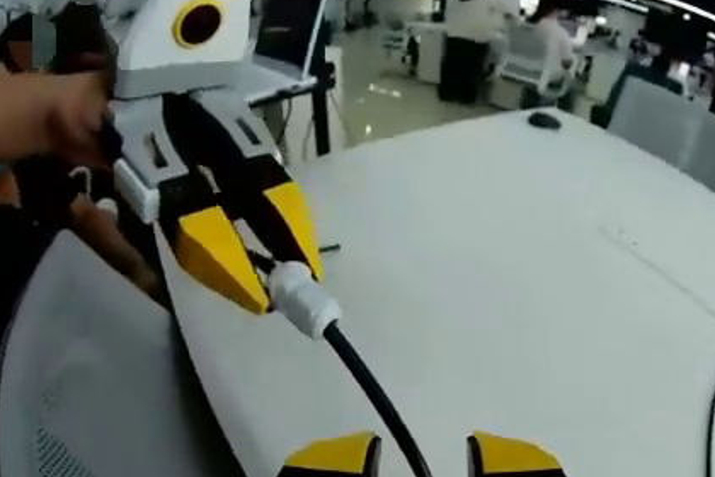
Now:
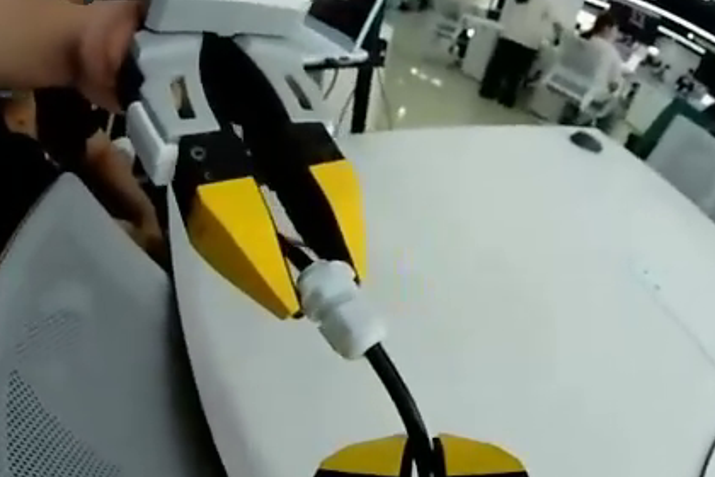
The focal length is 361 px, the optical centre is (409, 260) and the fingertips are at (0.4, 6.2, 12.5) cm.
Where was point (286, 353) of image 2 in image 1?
[283, 354]
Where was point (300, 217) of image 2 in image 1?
[263, 232]
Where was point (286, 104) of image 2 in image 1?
[239, 143]
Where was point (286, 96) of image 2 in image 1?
[238, 135]
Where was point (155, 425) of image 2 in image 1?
[173, 438]
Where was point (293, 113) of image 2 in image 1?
[245, 149]
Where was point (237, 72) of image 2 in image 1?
[195, 122]
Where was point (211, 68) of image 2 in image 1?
[174, 122]
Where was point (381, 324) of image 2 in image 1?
[335, 306]
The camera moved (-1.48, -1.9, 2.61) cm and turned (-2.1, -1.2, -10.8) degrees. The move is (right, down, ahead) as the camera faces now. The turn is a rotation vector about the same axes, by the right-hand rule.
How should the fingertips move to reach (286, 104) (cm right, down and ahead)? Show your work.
Match in image 1: (239, 143)
Lens distortion: too large to triangulate
Depth ≈ 13.3 cm
Right of the camera ≈ -5.1 cm
Down from the camera ≈ -6.5 cm
Offset = (right, down, depth) - fingertips = (-5.1, -6.5, 13.3) - (0.4, 6.2, 12.5) = (-5.5, -12.7, 0.8) cm
Between the fingers? no
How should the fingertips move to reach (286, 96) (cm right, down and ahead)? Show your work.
Match in image 1: (238, 135)
Lens distortion: too large to triangulate
Depth ≈ 13.4 cm
Right of the camera ≈ -5.1 cm
Down from the camera ≈ -6.9 cm
Offset = (right, down, depth) - fingertips = (-5.1, -6.9, 13.4) - (0.4, 6.2, 12.5) = (-5.5, -13.1, 0.9) cm
Between the fingers? no
